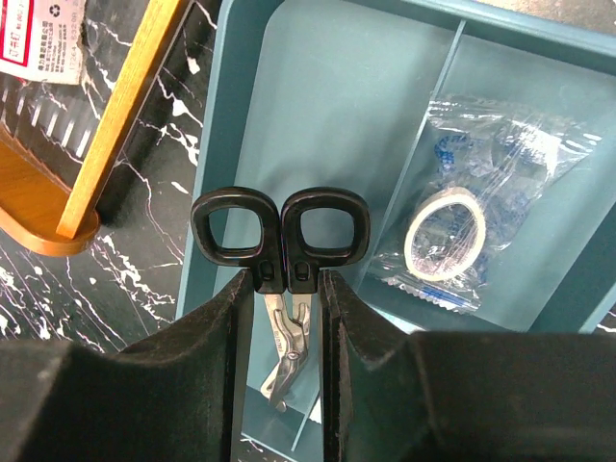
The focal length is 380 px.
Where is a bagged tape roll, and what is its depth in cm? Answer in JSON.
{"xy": [456, 264], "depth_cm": 14.7}
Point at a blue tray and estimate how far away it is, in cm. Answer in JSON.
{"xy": [323, 86], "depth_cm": 15.2}
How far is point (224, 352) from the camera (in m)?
0.09
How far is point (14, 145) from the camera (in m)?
0.21
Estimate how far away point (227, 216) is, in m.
0.19
